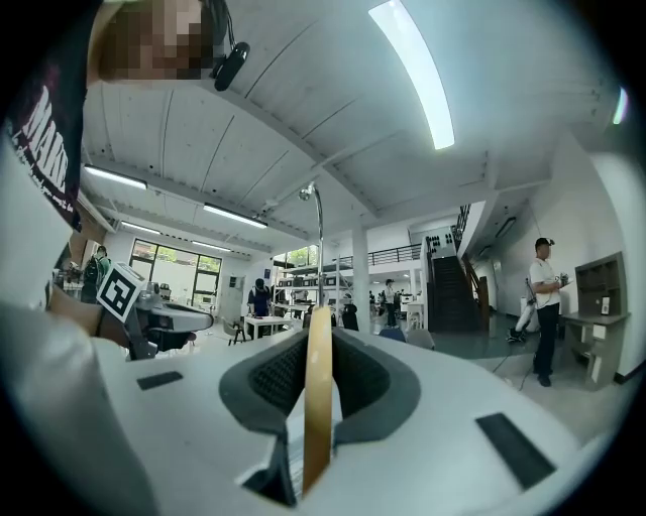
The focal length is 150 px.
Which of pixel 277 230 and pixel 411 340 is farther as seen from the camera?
pixel 277 230

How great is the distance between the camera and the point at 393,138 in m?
1.308

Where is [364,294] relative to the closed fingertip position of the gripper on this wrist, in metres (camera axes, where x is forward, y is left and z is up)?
(2.510, -0.761, -0.635)

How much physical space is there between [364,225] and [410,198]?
975 millimetres

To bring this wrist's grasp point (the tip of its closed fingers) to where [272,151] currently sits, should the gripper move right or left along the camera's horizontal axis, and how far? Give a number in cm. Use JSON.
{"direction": "left", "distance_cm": 58.8}

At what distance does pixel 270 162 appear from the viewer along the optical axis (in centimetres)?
169.9

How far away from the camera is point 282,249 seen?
15.415ft

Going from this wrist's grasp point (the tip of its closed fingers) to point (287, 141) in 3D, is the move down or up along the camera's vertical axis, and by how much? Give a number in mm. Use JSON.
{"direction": "up", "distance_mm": 1173}

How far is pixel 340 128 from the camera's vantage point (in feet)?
4.157

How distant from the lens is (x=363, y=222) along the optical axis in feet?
9.464

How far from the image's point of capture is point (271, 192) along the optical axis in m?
2.314

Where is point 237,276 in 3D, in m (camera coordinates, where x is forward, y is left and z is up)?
(5.423, 3.291, -0.788)

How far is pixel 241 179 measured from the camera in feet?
6.436

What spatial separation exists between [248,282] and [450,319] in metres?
6.848

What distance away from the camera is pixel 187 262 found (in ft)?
14.767

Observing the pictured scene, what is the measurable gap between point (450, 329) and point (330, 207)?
4438 mm

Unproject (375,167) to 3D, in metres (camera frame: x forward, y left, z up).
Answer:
(1.757, -0.694, 1.156)

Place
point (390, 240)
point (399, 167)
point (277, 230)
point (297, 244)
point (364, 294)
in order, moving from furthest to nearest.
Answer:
point (390, 240) > point (297, 244) > point (277, 230) > point (364, 294) > point (399, 167)

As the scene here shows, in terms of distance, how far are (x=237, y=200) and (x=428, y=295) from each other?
4.890 m

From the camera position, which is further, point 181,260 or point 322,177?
point 181,260

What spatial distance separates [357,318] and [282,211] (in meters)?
2.477

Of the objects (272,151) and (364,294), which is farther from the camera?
(364,294)

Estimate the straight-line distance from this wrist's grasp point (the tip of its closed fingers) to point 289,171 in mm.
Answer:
2181

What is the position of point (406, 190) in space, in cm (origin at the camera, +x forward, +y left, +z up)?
(213.9, -133.3, 104.6)

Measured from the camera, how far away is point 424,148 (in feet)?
4.421

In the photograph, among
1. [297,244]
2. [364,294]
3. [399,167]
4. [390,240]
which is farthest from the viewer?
[390,240]

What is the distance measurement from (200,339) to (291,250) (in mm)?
3340
